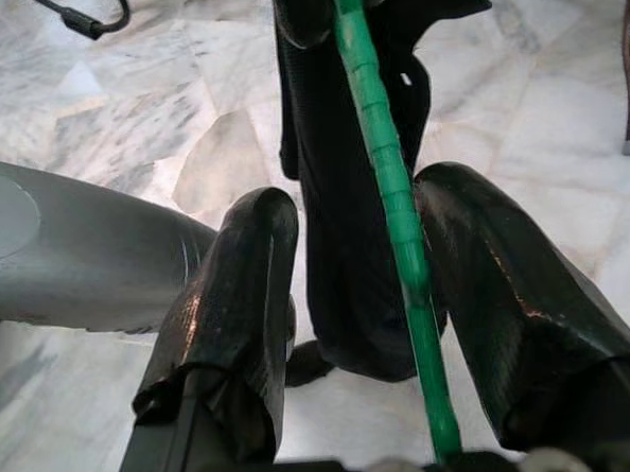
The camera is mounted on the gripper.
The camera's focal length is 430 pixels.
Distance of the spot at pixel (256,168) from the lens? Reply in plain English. I'd estimate 41.0 inches.
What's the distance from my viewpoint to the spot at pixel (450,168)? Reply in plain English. 3.6 inches from the camera.
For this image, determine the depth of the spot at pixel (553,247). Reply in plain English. Somewhere near 2.6 inches.
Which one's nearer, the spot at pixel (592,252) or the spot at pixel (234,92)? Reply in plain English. Pretty sure it's the spot at pixel (592,252).
